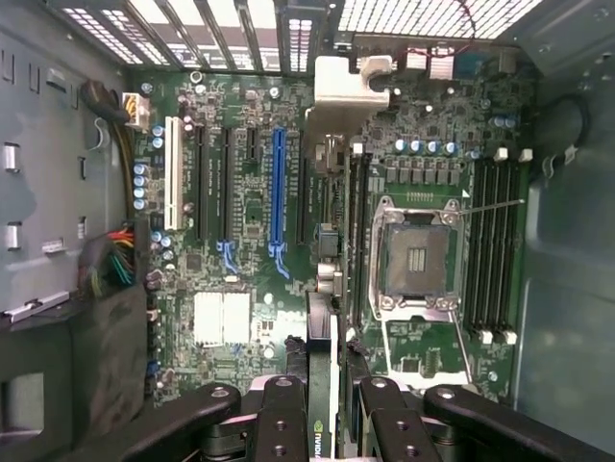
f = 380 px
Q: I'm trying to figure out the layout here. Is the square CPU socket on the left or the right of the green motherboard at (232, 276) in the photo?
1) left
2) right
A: 2
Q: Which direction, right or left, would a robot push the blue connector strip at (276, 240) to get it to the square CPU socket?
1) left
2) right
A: 2
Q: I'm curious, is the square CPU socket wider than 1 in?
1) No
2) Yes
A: 2
